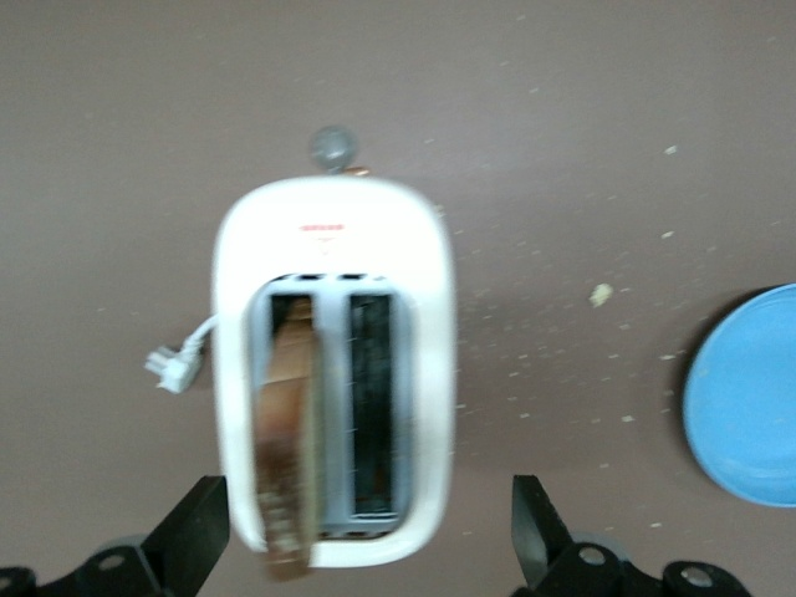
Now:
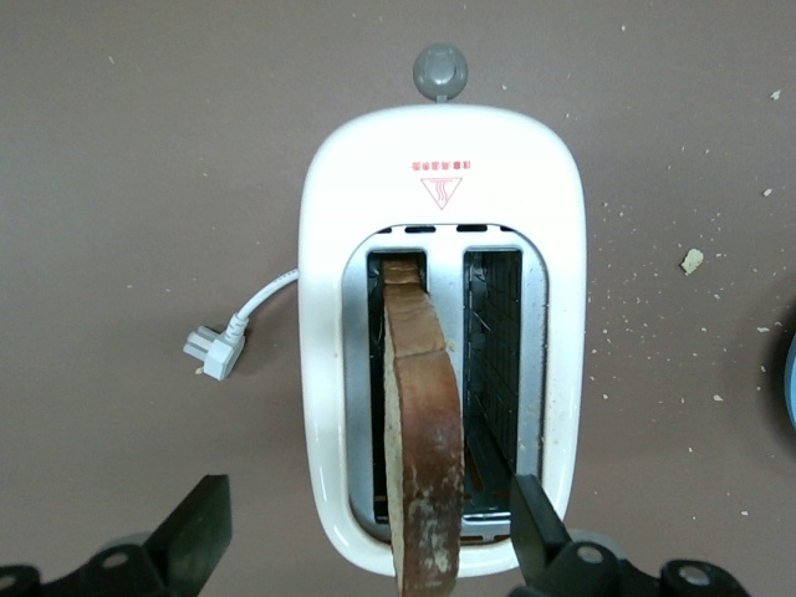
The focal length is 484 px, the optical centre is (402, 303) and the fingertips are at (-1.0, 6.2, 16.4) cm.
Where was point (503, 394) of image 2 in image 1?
[382, 414]
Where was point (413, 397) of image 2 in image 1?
[268, 414]
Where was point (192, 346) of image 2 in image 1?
[152, 363]
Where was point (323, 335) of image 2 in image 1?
[232, 361]
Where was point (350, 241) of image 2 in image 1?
[252, 287]
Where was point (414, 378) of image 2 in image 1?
[272, 399]
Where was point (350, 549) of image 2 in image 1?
[254, 538]
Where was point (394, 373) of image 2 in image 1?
[262, 395]
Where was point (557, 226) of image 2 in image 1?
[419, 276]
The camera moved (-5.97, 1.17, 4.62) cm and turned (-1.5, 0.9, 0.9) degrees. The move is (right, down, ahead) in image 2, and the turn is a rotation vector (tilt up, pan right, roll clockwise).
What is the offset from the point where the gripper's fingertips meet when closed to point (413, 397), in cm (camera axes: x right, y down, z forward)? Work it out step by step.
In image 1: (268, 414)
Lens distortion: small
Without the rotation = (268, 414) rotated by (1.5, -0.9, -0.9) degrees = (262, 403)
Disparity in x = 262 - 413 = -151 px
Pixels from centre = 262 - 402 = -140 px
Depth = (focal length · move right - pixels from centre · move ahead) / disparity = (484 · (-5.97) - (-140) · 4.62) / (-151) = (-2889.48 - (-646.8)) / (-151) = -2242.68 / (-151) = 14.9 cm
Right of the camera = (x - centre x) · depth / focal length = (413 - 402) · 14.9 / 484 = 0.3 cm
Down from the camera = (y - centre y) · depth / focal length = (397 - 303) · 14.9 / 484 = 2.9 cm
From the fingertips = (right, down, depth) - fingertips = (0.3, 2.9, 14.9) - (-1.0, 6.2, 16.4) = (1.3, -3.3, -1.5) cm
Between the fingers? no
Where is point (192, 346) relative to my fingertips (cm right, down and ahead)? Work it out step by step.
In image 1: (152, 363)
Lens distortion: small
Without the rotation = (152, 363) rotated by (1.5, -0.9, -0.9) degrees = (144, 355)
Disparity in x = 144 - 192 = -48 px
Pixels from centre = 144 - 402 = -258 px
Depth = (focal length · move right - pixels from centre · move ahead) / disparity = (484 · (-5.97) - (-258) · 4.62) / (-48) = (-2889.48 - (-1191.96)) / (-48) = -1697.52 / (-48) = 35.4 cm
Right of the camera = (x - centre x) · depth / focal length = (192 - 402) · 35.4 / 484 = -15.4 cm
Down from the camera = (y - centre y) · depth / focal length = (346 - 303) · 35.4 / 484 = 3.1 cm
From the fingertips = (right, down, depth) - fingertips = (-15.4, 3.1, 35.4) - (-1.0, 6.2, 16.4) = (-14.4, -3.1, 19.0) cm
Between the fingers? no
